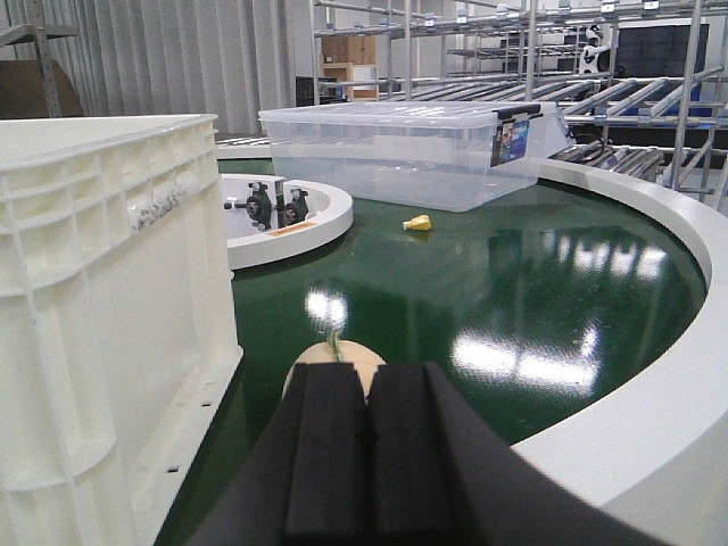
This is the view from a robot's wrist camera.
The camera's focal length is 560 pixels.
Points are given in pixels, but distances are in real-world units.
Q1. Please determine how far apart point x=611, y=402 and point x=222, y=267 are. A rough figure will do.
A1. Approximately 13 inches

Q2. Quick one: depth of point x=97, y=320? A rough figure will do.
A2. Approximately 11 inches

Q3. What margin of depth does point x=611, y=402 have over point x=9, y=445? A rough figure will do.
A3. Approximately 5 inches

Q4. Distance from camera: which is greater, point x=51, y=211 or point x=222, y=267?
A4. Point x=222, y=267

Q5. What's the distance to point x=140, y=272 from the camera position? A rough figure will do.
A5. Approximately 13 inches

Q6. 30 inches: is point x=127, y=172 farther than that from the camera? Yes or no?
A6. No

